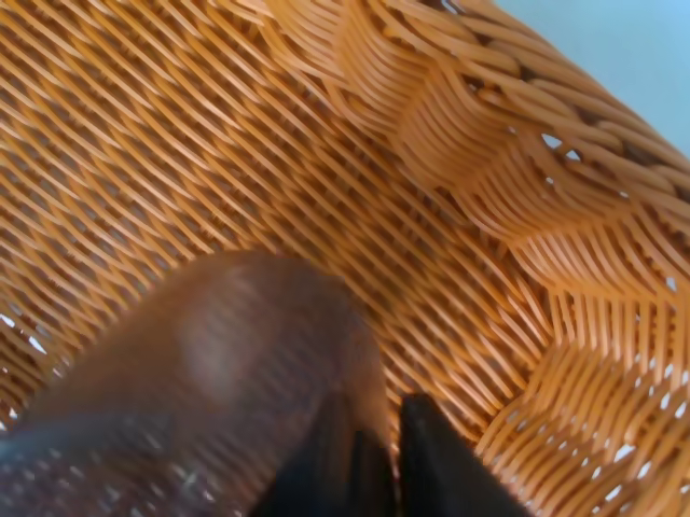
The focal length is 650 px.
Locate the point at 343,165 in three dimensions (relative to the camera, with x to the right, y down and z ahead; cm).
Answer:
(0.0, -3.0, 22.0)

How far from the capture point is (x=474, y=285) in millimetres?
217

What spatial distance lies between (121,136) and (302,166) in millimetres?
64

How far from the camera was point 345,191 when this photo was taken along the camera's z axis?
0.219m

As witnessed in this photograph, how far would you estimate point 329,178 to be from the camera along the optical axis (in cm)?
22.0

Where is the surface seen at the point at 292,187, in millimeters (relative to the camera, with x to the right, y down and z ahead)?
(-17, -23, 220)

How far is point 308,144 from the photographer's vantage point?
0.723ft

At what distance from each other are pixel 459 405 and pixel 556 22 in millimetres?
128

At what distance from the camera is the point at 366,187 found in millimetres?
218

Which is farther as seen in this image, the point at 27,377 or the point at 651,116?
the point at 27,377

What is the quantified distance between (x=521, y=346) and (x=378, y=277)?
0.170ft

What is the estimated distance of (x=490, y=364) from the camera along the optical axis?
219mm

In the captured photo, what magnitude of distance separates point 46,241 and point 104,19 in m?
0.079

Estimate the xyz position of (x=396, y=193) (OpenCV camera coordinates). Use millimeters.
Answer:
(17, -21, 217)

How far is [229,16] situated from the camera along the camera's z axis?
0.716ft

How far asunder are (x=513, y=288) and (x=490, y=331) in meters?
0.016

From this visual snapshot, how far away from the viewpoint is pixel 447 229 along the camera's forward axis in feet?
0.708

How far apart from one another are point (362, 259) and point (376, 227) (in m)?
0.012

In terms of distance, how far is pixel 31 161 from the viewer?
228mm
